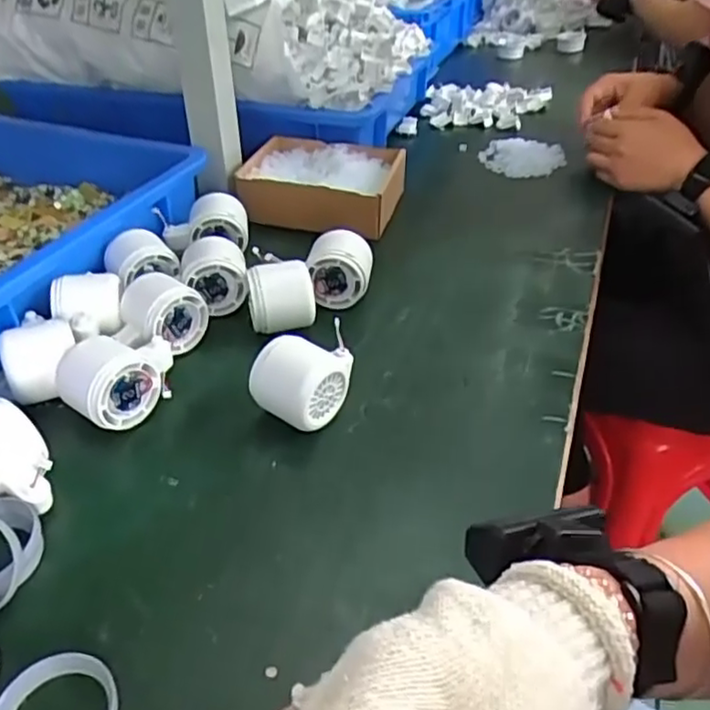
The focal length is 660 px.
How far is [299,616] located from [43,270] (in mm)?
356

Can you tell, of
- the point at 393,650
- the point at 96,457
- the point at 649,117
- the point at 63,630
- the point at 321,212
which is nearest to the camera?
the point at 393,650

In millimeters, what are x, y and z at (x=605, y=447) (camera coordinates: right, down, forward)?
(382, 141, 1018)

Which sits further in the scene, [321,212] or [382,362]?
[321,212]

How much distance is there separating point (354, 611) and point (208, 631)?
0.082 m

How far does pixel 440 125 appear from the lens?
42.66 inches

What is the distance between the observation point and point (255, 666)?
0.357m

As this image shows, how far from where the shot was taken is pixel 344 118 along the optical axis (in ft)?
2.719

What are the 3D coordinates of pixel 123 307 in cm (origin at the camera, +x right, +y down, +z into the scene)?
(-19.4, -4.0, 55.4)

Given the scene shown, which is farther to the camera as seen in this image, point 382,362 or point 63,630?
point 382,362

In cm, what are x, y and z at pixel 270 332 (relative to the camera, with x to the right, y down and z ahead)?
(-7.5, -2.0, 58.1)

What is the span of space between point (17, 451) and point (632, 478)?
89.0 cm

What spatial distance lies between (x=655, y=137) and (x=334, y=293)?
0.468m

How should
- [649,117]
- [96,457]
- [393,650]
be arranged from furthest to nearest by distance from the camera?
[649,117]
[96,457]
[393,650]

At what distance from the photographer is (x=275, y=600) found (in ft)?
1.269

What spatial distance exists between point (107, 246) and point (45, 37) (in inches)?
18.21

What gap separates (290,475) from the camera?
464 mm

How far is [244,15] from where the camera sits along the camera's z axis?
796 millimetres

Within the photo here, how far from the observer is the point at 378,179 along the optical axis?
817 mm

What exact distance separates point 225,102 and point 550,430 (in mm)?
493

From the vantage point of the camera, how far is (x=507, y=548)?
315 millimetres

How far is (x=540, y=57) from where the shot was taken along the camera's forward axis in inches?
66.69

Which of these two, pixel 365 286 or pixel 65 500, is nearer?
pixel 65 500
